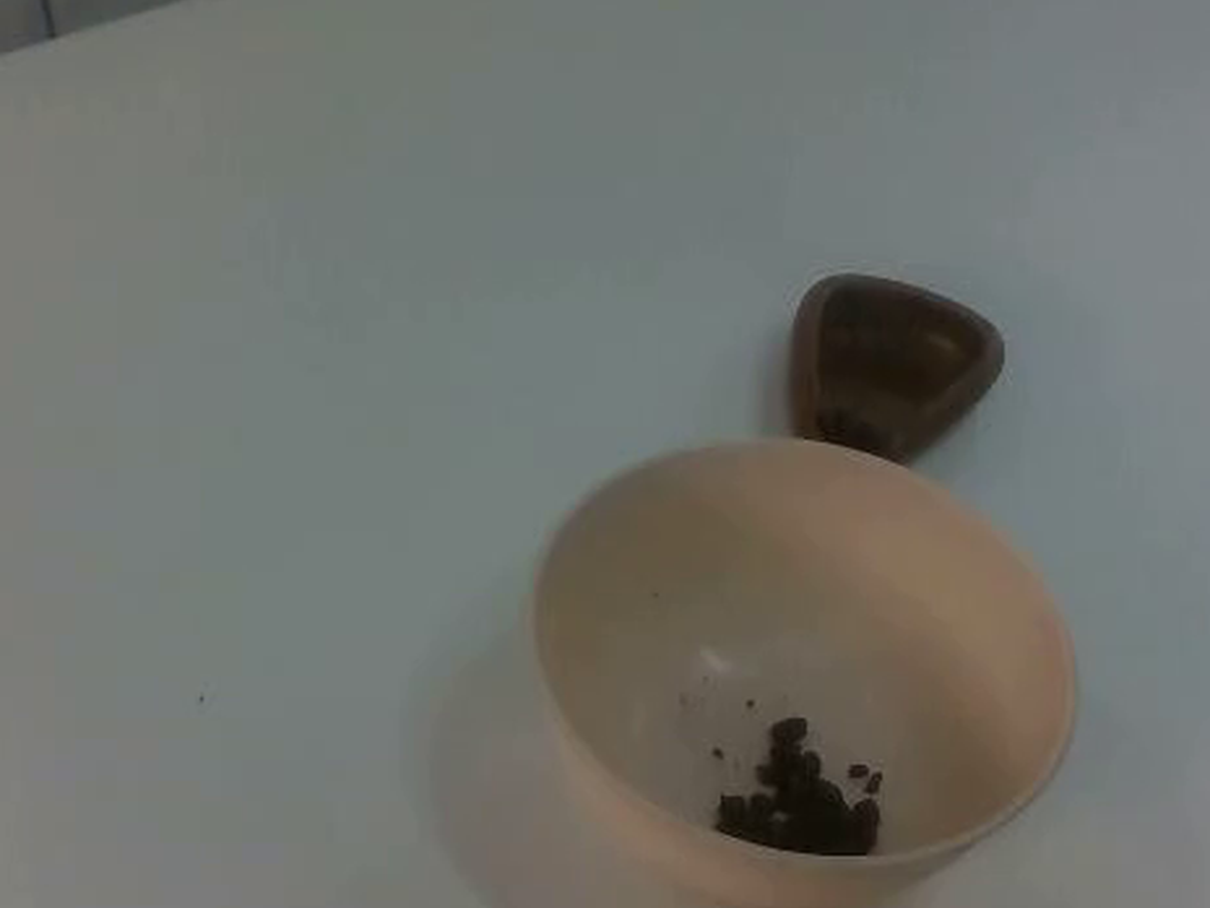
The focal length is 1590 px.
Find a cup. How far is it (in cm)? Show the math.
Position in the image: (896, 360)
Endpoints: (789, 343), (986, 395)
Size in pixels = √((986 − 789)² + (395 − 343)²) = 204 px
Physical size ≈ 7.2 cm
Depth = focal length × physical size ÷ size in pixels = 1590 × 7.2 ÷ 204 = 56.1 cm
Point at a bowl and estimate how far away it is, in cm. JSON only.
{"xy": [805, 646], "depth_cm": 50.0}
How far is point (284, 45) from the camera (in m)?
0.729
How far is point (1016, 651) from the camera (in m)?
0.446
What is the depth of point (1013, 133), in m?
0.706
